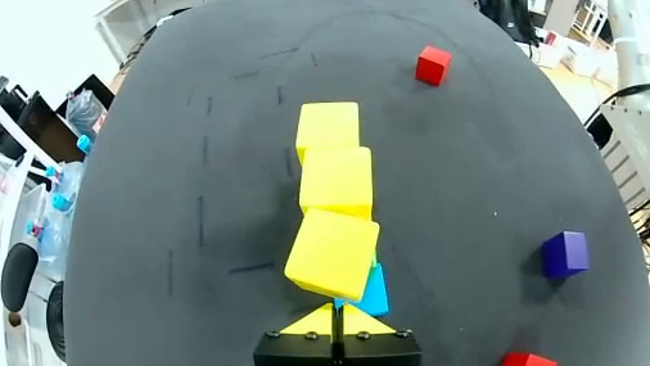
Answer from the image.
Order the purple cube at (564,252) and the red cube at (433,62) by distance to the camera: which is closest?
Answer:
The purple cube.
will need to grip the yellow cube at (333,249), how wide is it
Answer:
Roughly 31 millimetres.
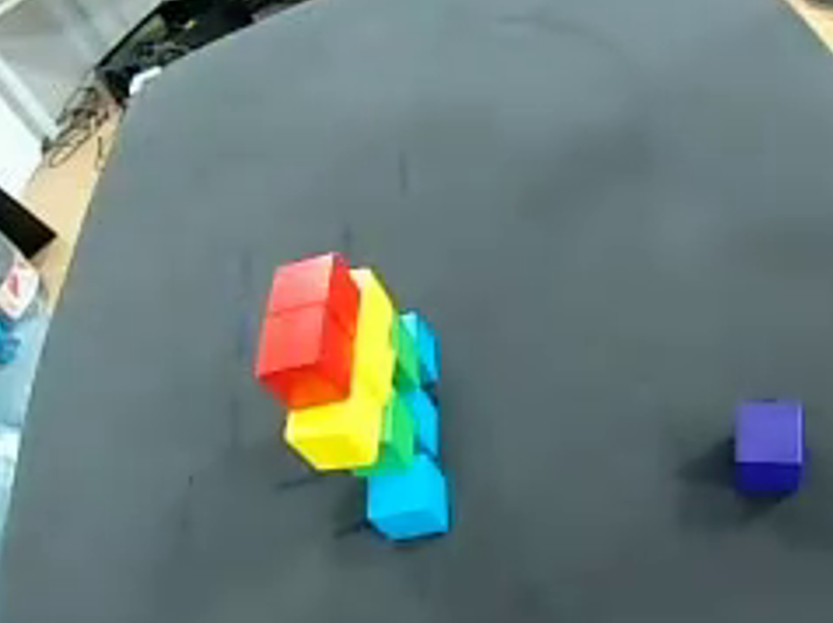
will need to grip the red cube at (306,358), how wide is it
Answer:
Roughly 40 millimetres.
